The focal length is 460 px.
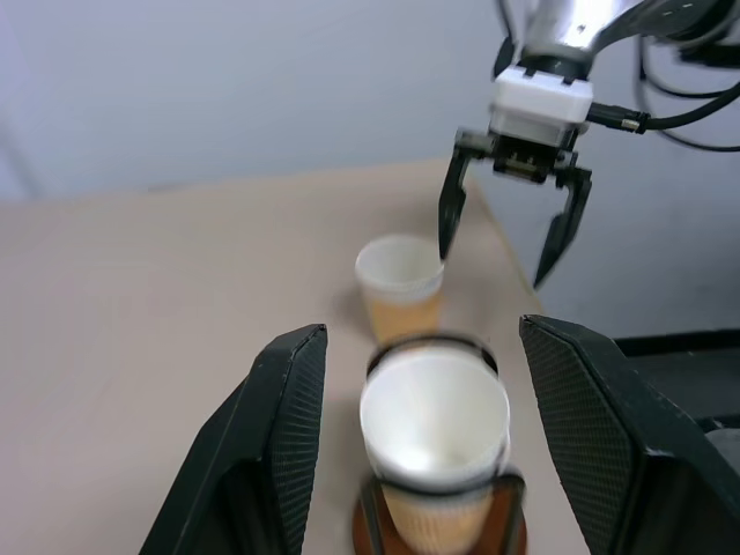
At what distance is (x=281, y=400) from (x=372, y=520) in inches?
7.66

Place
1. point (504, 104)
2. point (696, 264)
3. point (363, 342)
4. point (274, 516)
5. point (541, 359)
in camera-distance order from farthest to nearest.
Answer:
point (696, 264), point (363, 342), point (504, 104), point (541, 359), point (274, 516)

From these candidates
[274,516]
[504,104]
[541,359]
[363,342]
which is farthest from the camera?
[363,342]

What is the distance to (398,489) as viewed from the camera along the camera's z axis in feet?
0.687

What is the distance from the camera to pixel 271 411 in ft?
0.222

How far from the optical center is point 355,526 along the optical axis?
27.0 cm

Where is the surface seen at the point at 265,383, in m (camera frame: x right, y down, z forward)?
(-0.017, 0.017, 0.073)

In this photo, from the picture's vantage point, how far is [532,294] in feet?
1.359

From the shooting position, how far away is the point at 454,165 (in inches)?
12.57

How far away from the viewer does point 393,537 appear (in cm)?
24.4

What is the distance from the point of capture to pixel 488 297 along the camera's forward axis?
41.5cm

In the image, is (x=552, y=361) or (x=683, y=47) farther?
(x=683, y=47)

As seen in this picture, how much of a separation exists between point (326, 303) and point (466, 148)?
7.48 inches

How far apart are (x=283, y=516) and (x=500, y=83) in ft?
0.766

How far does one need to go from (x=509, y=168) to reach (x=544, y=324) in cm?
22.4

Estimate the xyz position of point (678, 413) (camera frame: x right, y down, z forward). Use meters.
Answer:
(0.044, 0.019, 0.065)

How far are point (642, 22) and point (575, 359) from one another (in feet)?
0.987

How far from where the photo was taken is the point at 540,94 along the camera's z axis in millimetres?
229

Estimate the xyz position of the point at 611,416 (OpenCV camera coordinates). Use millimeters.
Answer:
(34, 20, 65)

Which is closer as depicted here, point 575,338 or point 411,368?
point 575,338

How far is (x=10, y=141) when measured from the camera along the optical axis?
29.48 inches

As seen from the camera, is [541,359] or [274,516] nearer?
[274,516]

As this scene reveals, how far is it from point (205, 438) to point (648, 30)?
353 mm
